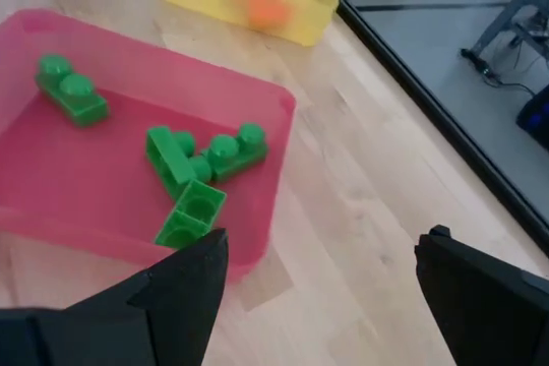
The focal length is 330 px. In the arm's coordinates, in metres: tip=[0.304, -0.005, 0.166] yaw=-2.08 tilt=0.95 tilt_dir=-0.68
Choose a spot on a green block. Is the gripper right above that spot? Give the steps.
Green block: pixel (67, 86)
Where the gripper would land: (248, 329)
Offset right in the picture ≈ -0.178 m
Offset up in the picture ≈ 0.183 m
Picture right, in the arm's axes = (cos(yaw), sin(yaw)) = (cos(-2.08), sin(-2.08)) = (-0.487, -0.873)
Picture up, in the arm's axes = (-sin(yaw), cos(yaw)) = (0.873, -0.487)
Move = offset right × picture right + offset up × picture up = -0.178 × (-0.487, -0.873) + 0.183 × (0.873, -0.487) = (0.246, 0.066) m
Goal = tip + move = (0.304, -0.005) + (0.246, 0.066) = (0.550, 0.061) m
Length of the move = √(0.246² + 0.066²) = 0.255 m
Lined up (within 0.02 m)? 0.255 ≥ 0.02, so no
